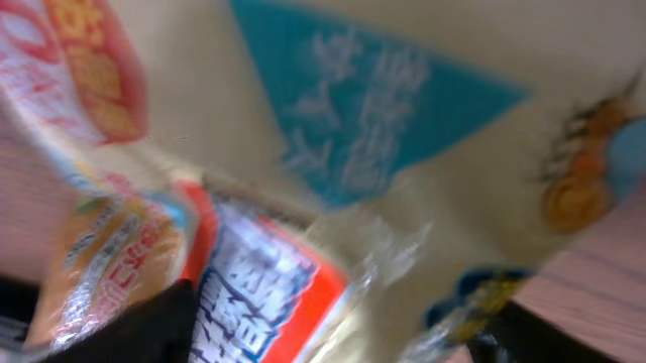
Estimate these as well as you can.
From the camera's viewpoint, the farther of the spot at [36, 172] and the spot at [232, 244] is the spot at [36, 172].
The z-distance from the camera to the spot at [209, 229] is 8.5 cm.
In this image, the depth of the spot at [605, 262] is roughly 9.9 cm.
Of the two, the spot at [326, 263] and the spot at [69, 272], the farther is the spot at [69, 272].
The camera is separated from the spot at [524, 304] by 11.7 cm.
